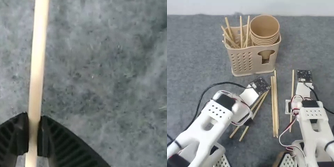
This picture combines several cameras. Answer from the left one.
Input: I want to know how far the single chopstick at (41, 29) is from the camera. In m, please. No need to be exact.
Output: Around 0.12 m.
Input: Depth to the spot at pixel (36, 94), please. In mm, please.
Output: The camera is 125 mm from the spot at pixel (36, 94).
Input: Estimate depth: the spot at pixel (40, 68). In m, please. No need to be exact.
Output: Maybe 0.12 m.
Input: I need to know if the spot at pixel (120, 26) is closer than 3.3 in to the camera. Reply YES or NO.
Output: NO
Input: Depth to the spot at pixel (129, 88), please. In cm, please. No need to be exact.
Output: Looks like 13 cm.
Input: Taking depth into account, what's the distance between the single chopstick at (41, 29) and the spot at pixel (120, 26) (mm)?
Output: Close to 39 mm.
